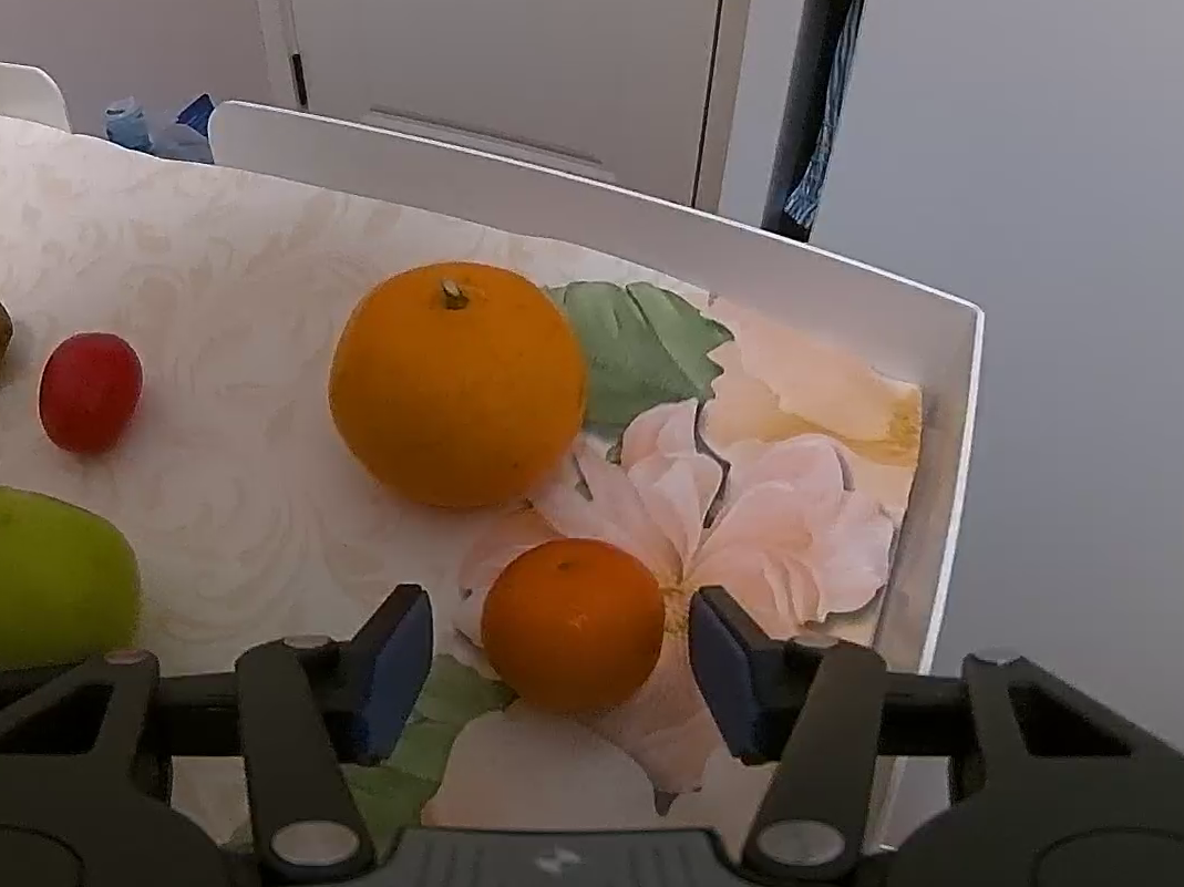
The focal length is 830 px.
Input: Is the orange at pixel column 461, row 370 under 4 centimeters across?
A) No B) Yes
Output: A
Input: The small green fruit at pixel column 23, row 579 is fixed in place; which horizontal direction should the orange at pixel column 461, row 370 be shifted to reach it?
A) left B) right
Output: A
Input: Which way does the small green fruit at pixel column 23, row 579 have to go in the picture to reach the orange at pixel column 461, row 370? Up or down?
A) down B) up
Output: B
